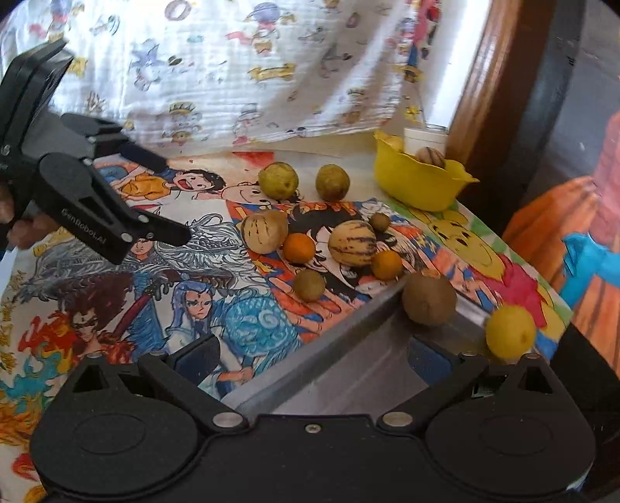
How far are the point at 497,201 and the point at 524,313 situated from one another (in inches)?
23.99

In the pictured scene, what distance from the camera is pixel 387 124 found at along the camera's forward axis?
0.531 m

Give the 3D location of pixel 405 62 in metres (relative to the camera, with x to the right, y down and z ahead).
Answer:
(0.180, -0.397, 0.439)

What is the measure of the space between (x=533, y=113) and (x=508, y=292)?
0.557 metres

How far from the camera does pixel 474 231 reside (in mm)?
508

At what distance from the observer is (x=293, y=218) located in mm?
366

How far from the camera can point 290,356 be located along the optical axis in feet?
0.624

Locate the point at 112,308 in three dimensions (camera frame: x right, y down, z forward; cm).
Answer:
(-14.8, 3.1, 17.5)

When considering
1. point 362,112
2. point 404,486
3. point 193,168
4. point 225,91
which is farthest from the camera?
point 362,112

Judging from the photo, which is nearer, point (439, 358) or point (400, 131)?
point (439, 358)

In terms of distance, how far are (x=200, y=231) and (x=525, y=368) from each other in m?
0.290

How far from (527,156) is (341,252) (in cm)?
67.6

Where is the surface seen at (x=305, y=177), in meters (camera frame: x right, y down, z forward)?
(-0.013, -0.154, 0.485)

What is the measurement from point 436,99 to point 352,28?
292mm

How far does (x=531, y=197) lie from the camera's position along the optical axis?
1.956 feet

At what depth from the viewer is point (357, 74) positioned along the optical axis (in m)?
0.424

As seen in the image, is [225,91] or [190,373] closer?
[190,373]

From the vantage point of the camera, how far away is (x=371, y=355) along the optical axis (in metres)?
0.222

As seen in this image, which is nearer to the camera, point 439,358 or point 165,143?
point 439,358

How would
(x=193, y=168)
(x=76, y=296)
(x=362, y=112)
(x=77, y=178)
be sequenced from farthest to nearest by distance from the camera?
1. (x=362, y=112)
2. (x=193, y=168)
3. (x=76, y=296)
4. (x=77, y=178)

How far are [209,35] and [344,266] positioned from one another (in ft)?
1.147

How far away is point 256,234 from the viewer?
0.866ft

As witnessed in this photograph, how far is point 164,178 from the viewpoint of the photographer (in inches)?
14.25
